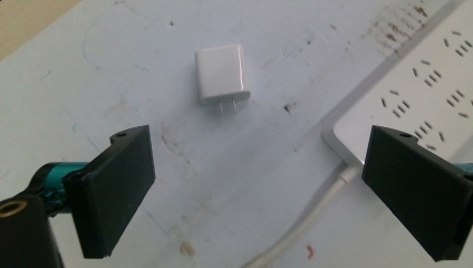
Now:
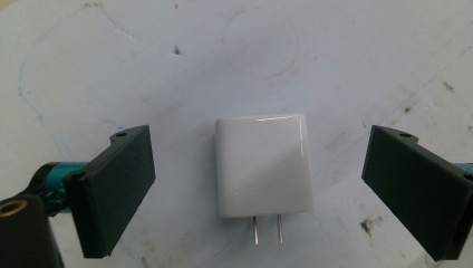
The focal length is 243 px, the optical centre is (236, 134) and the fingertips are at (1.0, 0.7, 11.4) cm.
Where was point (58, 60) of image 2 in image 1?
[104, 36]
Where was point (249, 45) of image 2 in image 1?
[213, 15]
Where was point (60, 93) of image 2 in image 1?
[107, 53]
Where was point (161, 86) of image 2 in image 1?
[164, 44]
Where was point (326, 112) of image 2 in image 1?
[260, 48]
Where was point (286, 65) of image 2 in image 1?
[235, 24]
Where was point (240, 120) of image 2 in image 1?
[208, 51]
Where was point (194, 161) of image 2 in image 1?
[186, 82]
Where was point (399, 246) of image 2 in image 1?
[306, 116]
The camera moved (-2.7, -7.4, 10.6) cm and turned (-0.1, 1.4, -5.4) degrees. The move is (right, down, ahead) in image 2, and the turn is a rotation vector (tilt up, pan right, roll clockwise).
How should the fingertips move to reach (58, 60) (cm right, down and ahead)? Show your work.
Same point in image 1: (104, 36)
Lens distortion: small
With the camera's turn undone = (104, 36) rotated by (0.1, -1.4, 5.4) degrees = (106, 22)
Parallax in x = 106 - 58 = 48 px
Pixels from centre = 106 - 236 = -130 px
Depth = (focal length * move right - pixels from centre * move ahead) / parallax = (243 * (-2.7) - (-130) * 10.6) / 48 = (-656.1 - (-1378)) / 48 = 721.9 / 48 = 15.0 cm
Right of the camera = (x - centre x) * depth / focal length = (58 - 236) * 15.0 / 243 = -11.0 cm
Down from the camera = (y - centre y) * depth / focal length = (60 - 134) * 15.0 / 243 = -4.6 cm
From the fingertips = (right, down, depth) - fingertips = (-11.0, -4.6, 15.0) - (1.0, 0.7, 11.4) = (-12.0, -5.3, 3.6) cm
Is that point where the fingertips would close? no
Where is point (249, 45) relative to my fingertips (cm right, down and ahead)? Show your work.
Same point in image 1: (213, 15)
Lens distortion: small
With the camera's turn undone = (213, 15) rotated by (0.1, -1.4, 5.4) degrees = (218, 12)
Parallax in y = 12 - 45 = -33 px
Pixels from centre = 12 - 134 = -122 px
Depth = (focal length * move down - pixels from centre * move ahead) / parallax = (243 * (-7.4) - (-122) * 10.6) / (-33) = (-1798.2 - (-1293.2)) / (-33) = -505 / (-33) = 15.3 cm
Right of the camera = (x - centre x) * depth / focal length = (249 - 236) * 15.3 / 243 = 0.8 cm
Down from the camera = (y - centre y) * depth / focal length = (45 - 134) * 15.3 / 243 = -5.6 cm
From the fingertips = (right, down, depth) - fingertips = (0.8, -5.6, 15.3) - (1.0, 0.7, 11.4) = (-0.2, -6.3, 3.9) cm
Is that point where the fingertips would close? no
